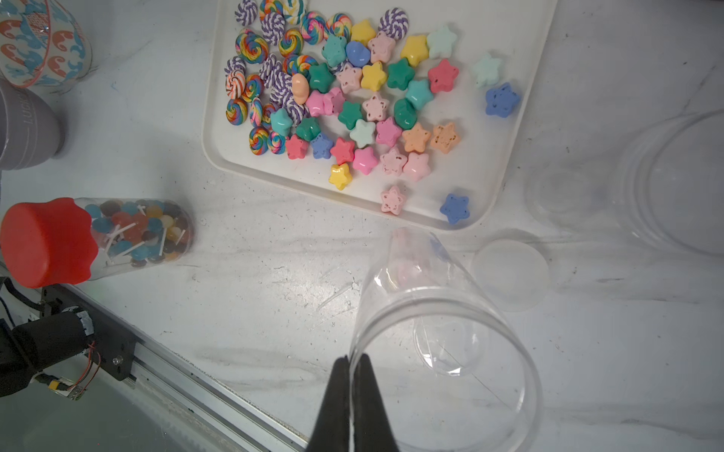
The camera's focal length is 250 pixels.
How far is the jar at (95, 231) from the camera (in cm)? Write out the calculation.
Actual size ≈ 6.9 cm
Edges: (92, 198), (100, 277)
Size in pixels = √((100 − 92)² + (277 − 198)²) = 79 px
Distance = focal length × actual size ÷ size in pixels = 250 × 6.9 ÷ 79 = 21.8 cm
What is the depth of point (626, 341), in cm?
19.7
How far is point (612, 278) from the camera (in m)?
0.197
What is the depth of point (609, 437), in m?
0.205
